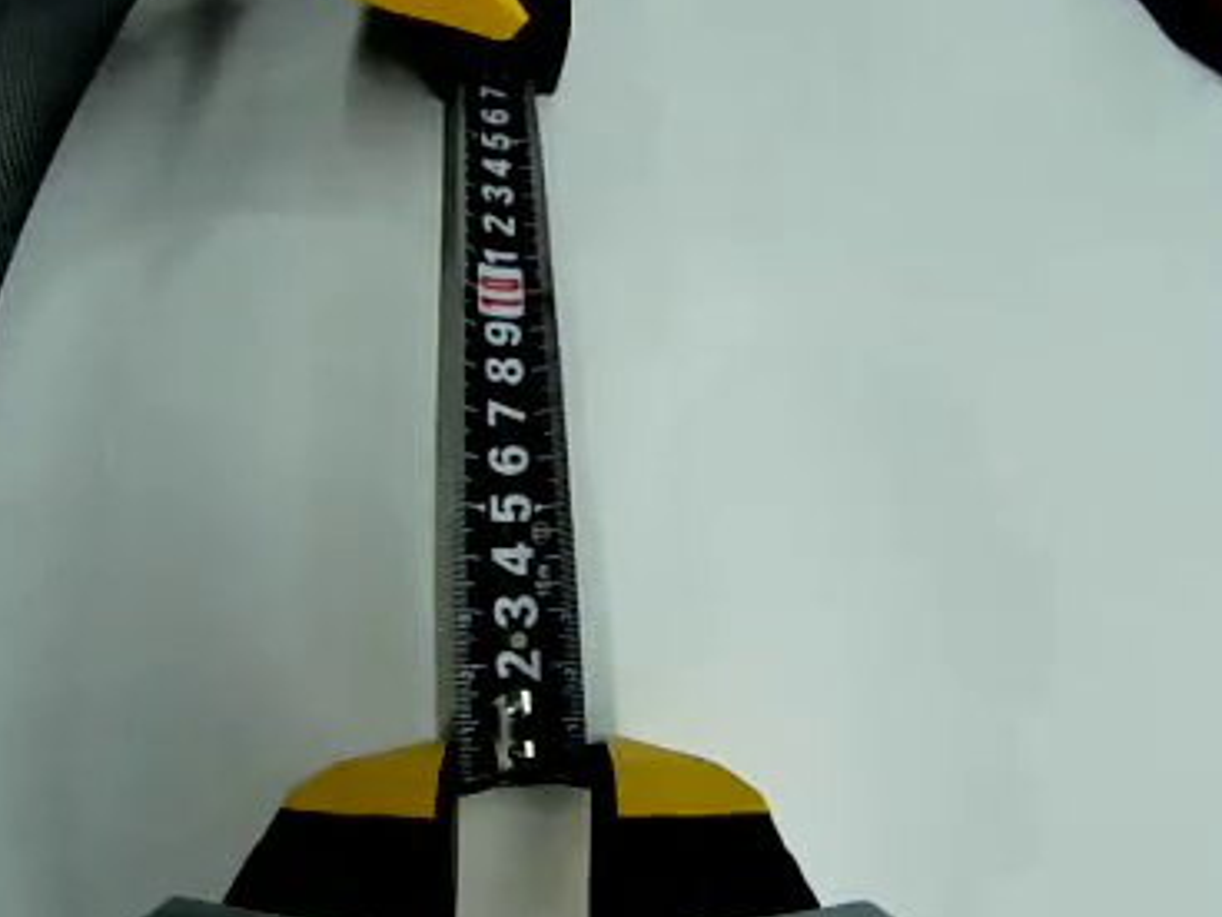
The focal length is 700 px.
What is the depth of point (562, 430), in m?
0.132
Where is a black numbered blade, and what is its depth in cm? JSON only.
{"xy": [513, 546], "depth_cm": 12.0}
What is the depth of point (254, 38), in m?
0.229
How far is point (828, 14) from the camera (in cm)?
22.5
